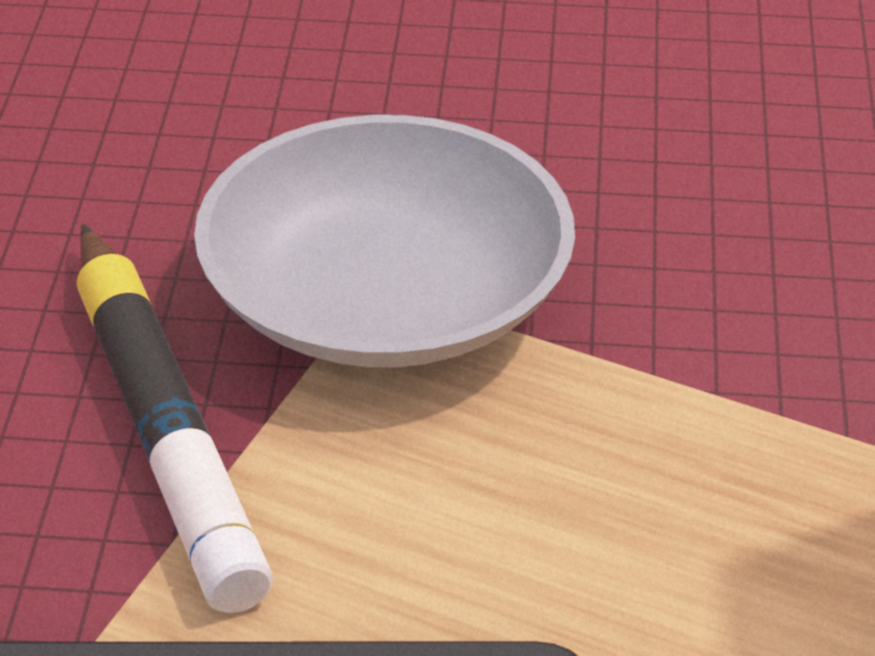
[request] The bowl at pixel (x=385, y=239) — depth? In mm, please. Just the number.
[reply] 491
[request] So how far away from us is the spot at pixel (x=410, y=160) in this picture? In mm, please. Just the number.
[reply] 501
[request] How much more distant from the viewpoint is the spot at pixel (x=491, y=106) than the marker at pixel (x=172, y=432)? In mm, please. Just the number.
[reply] 108
[request] Tell me how far into the scene the spot at pixel (x=313, y=250) sits, measured from the camera. In mm, please. Just the number.
[reply] 488
[request] From this vantage point, how far off is the spot at pixel (x=319, y=268)? In mm, please. Just the number.
[reply] 483
